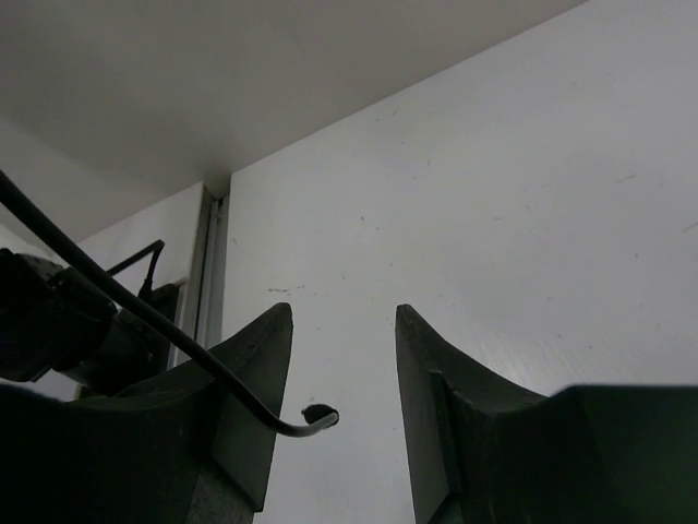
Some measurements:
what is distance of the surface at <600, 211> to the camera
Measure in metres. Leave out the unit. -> 0.325
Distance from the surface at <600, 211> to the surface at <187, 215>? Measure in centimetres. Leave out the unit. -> 47.3
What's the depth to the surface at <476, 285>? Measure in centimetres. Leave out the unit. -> 32.6
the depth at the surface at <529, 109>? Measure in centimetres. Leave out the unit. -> 43.7
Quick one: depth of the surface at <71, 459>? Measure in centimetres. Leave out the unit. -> 4.1
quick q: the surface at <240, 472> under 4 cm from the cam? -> No.
